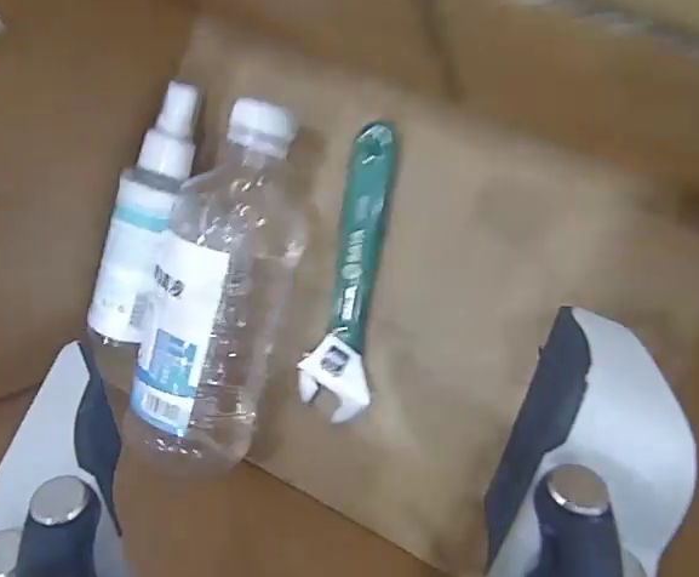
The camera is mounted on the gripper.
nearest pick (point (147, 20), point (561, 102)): point (561, 102)
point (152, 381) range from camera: 26.5 centimeters
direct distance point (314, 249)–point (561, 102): 14.7 centimeters
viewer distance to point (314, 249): 30.5 centimeters
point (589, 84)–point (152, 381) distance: 21.3 centimeters
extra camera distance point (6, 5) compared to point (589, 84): 3.6 centimeters
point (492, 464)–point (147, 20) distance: 27.0 centimeters
